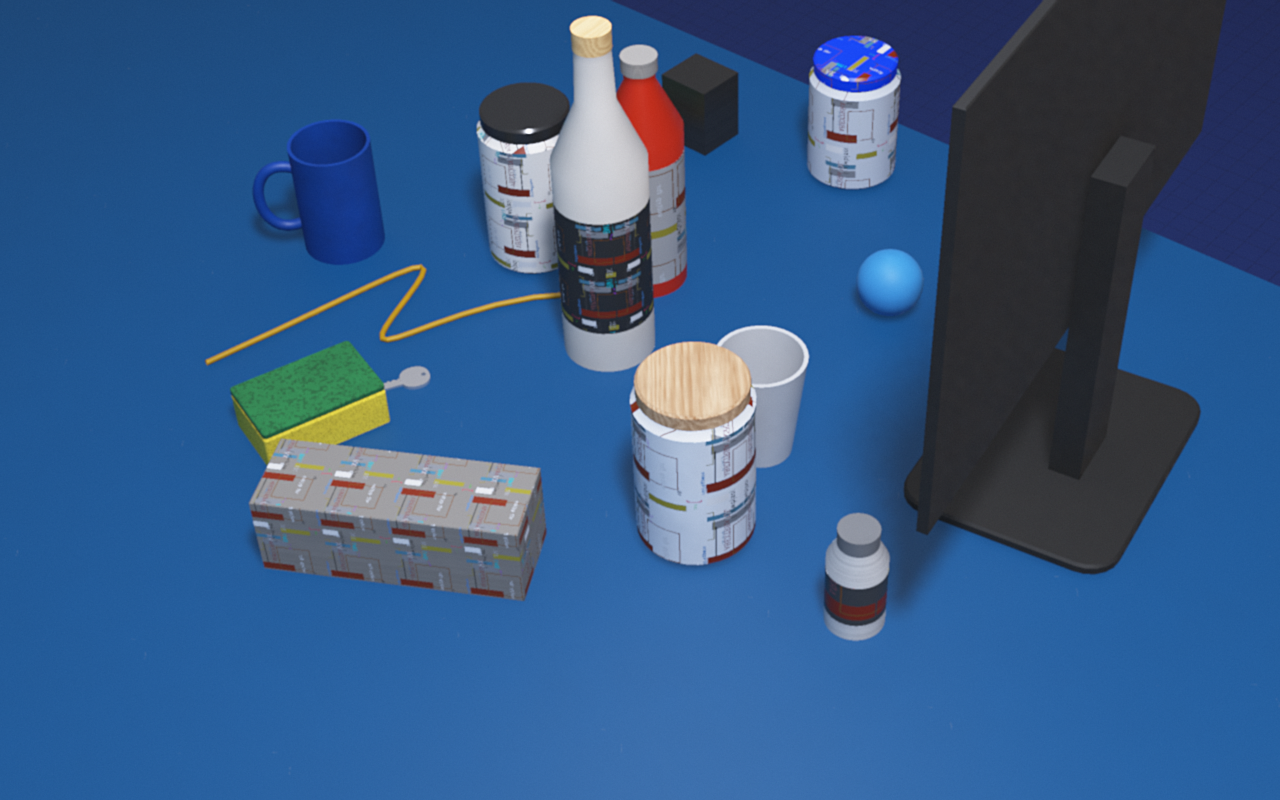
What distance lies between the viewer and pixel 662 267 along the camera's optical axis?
162.8 cm

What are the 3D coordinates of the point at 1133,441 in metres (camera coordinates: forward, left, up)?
(1.478, -0.380, -0.032)

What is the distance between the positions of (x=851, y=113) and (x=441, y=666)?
0.646m

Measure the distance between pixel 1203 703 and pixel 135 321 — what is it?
927 mm

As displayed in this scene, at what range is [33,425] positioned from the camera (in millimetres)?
1553

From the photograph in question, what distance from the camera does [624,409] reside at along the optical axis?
154.2 centimetres

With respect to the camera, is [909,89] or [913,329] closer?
[913,329]

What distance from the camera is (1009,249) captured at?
1.171 m

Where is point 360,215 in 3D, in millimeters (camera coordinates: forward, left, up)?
(1672, 243, 161)

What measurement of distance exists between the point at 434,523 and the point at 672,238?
1.255 ft

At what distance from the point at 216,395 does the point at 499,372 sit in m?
0.232

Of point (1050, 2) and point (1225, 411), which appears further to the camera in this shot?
point (1225, 411)

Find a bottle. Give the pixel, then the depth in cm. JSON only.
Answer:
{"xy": [856, 579], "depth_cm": 131.1}

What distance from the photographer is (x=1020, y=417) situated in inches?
59.18

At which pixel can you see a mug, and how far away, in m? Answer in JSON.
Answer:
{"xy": [330, 192], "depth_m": 1.645}

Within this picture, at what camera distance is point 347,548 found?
1390 millimetres

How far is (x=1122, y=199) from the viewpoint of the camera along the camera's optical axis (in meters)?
1.277

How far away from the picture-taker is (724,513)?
1375mm

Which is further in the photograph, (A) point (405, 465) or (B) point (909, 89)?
(B) point (909, 89)
